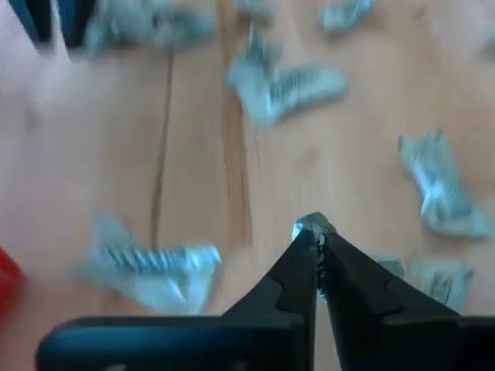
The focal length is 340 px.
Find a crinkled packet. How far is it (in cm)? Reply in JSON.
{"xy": [453, 214], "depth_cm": 14.3}
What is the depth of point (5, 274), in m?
0.13
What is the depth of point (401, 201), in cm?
15.5
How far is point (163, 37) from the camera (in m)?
0.23
